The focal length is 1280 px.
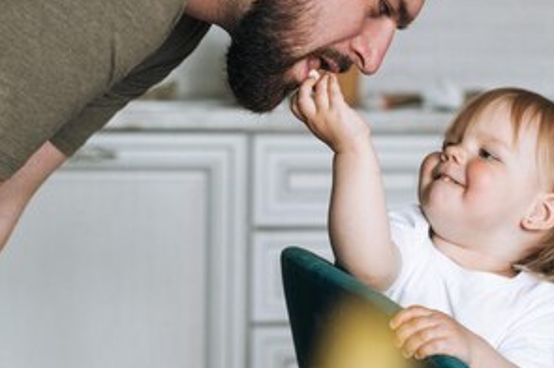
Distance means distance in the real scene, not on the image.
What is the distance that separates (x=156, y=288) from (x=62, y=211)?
25 centimetres

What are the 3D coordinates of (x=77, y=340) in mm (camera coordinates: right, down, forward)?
(-409, 323, 2666)

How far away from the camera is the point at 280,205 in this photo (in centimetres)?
264

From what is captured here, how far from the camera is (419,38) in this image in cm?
324

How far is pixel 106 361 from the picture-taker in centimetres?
268

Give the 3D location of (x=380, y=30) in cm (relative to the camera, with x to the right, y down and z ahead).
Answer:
(12, -17, 142)

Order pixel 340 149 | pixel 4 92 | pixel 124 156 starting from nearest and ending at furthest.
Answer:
pixel 4 92, pixel 340 149, pixel 124 156

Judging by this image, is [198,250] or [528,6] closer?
[198,250]

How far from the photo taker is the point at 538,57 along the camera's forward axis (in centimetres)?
331

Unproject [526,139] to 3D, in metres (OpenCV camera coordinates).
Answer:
(0.28, -0.05, 1.44)

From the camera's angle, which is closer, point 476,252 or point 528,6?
point 476,252

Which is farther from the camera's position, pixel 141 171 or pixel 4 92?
pixel 141 171

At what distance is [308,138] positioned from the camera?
2631mm

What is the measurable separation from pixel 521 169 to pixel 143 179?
1309 millimetres

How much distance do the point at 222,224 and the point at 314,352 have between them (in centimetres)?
156

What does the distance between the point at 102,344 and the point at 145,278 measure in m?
0.16

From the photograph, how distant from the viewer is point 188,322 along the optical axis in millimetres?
2677

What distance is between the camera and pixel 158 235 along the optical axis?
104 inches

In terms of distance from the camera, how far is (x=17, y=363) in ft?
8.70

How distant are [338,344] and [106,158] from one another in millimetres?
1646

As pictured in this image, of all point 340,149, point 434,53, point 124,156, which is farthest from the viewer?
point 434,53

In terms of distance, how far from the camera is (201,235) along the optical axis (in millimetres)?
2653

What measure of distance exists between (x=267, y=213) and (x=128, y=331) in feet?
1.24
